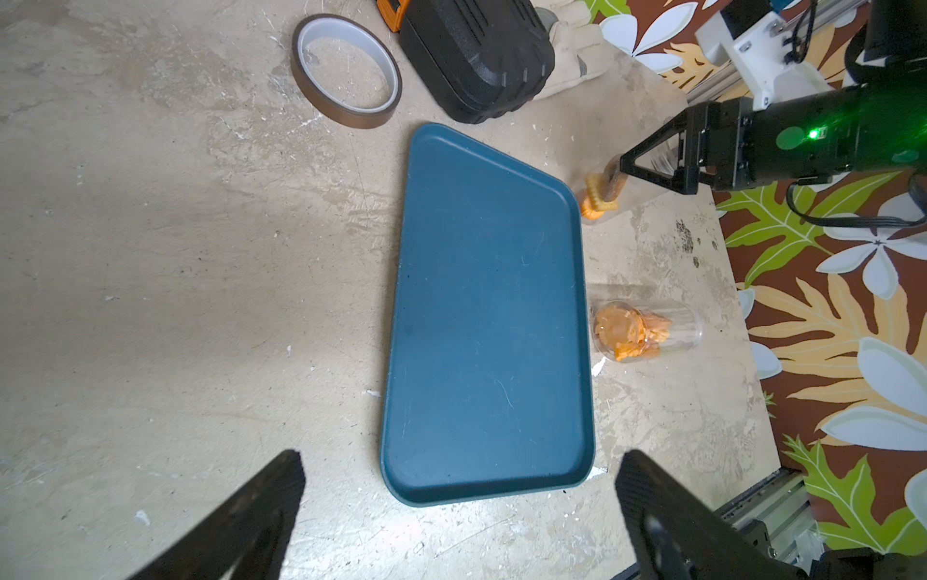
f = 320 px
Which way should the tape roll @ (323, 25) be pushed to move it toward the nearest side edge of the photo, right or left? left
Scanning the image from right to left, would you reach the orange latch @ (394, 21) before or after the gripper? after
